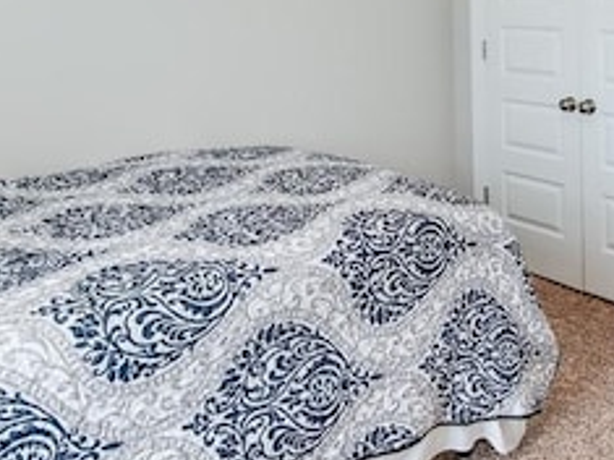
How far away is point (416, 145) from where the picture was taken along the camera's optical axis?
3876 mm

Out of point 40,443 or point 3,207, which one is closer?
point 40,443

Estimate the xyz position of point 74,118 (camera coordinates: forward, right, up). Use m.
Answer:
(3.05, -0.78, 0.40)

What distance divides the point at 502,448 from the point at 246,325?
0.89 m

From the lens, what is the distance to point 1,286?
1923 millimetres

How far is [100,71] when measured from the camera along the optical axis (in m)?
3.07

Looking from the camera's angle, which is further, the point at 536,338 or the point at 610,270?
the point at 610,270

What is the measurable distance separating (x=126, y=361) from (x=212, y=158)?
54.1 inches

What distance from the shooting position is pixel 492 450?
2422 mm

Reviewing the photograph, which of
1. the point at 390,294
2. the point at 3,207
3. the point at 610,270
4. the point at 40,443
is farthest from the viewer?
the point at 610,270

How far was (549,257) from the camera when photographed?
12.1 feet

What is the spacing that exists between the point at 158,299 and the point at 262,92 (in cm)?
169

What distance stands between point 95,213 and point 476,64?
6.81 ft

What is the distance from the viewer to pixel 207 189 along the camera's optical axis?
2.64 metres

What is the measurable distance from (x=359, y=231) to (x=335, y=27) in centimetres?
162

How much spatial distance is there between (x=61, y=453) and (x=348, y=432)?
65cm

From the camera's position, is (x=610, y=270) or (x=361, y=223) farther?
(x=610, y=270)

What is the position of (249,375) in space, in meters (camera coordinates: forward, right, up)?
(1.94, -0.11, -0.31)

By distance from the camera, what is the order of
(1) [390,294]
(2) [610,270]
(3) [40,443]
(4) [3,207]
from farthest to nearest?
(2) [610,270]
(4) [3,207]
(1) [390,294]
(3) [40,443]

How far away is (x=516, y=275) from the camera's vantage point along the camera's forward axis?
2.35 m

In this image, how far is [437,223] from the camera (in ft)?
7.43

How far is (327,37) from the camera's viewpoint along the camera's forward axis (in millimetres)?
3515

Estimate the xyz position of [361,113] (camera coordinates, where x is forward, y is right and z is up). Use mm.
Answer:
(3691, 251, 522)
